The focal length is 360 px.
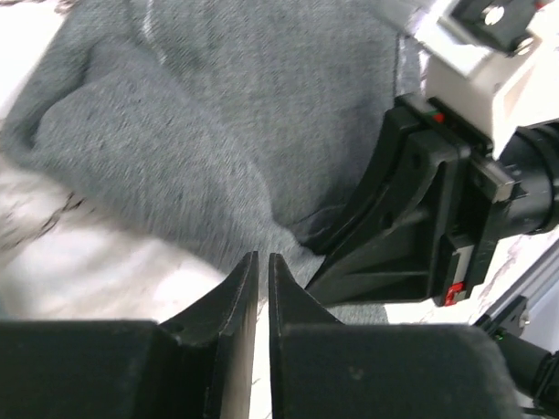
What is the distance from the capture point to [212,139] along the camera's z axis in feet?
0.541

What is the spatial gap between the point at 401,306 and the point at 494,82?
0.765 ft

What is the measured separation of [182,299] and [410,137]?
140 millimetres

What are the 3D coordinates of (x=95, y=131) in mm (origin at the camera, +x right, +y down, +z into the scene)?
(-70, -30, 136)

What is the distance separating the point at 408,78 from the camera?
0.260 m

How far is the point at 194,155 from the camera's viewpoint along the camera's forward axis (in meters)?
0.158

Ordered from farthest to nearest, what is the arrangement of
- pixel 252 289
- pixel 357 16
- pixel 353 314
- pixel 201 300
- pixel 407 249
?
pixel 353 314
pixel 357 16
pixel 407 249
pixel 252 289
pixel 201 300

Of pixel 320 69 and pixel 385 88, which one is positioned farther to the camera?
pixel 385 88

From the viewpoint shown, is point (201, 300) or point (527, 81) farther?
point (527, 81)

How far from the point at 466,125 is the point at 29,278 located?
0.198 m

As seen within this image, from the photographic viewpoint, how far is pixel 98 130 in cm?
13.7

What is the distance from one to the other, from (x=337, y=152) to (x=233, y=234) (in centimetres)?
9.8

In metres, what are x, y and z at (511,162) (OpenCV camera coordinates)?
(0.111, -0.022, 0.171)

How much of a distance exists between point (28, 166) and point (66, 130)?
0.83 inches

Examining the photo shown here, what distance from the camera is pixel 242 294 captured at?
10.1 cm

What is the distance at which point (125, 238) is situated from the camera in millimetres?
166

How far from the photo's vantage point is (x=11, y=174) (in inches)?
5.33

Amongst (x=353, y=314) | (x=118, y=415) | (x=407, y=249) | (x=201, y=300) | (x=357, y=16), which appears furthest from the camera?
(x=353, y=314)

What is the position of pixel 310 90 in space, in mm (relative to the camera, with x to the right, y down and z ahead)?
(18, -69, 210)

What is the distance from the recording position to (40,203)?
0.469 feet

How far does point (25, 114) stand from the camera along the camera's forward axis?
0.133m

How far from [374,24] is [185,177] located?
16.2 cm

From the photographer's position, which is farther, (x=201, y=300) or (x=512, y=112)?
(x=512, y=112)
